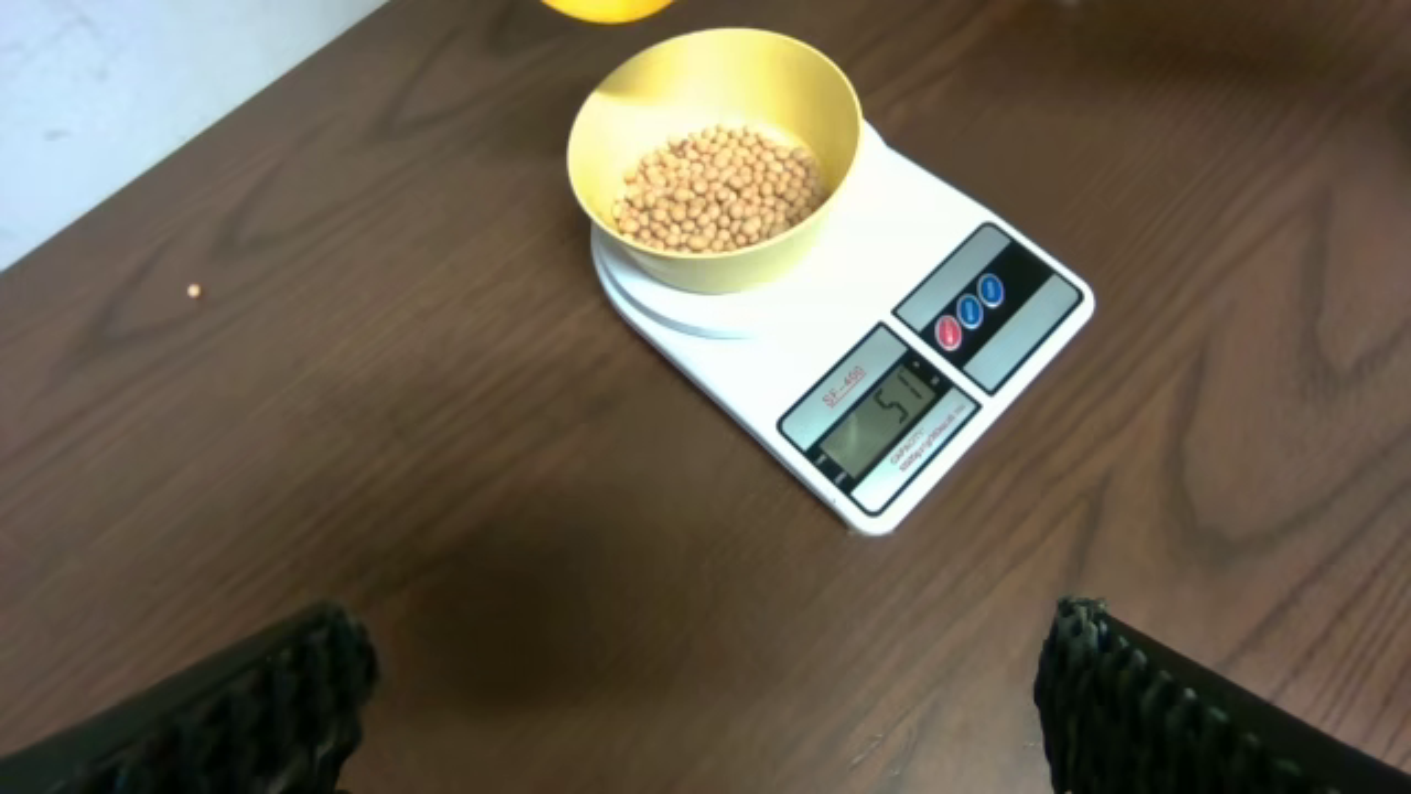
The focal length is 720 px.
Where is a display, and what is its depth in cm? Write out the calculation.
Location: (898, 400)
Edge pixels: (837, 462), (920, 379)
Size in the image = √((920 - 837)² + (462 - 379)²) = 117 px
True size ≈ 5.1 cm
Distance from the camera = focal length × true size / size in the image = 720 × 5.1 / 117 = 31.4 cm
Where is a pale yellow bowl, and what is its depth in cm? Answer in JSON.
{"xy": [733, 76], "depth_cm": 32.1}
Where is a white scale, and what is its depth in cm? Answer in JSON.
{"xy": [865, 360], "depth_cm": 30.3}
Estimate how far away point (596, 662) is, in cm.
28.1
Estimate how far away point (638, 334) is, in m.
0.346
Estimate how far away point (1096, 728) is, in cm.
8.3
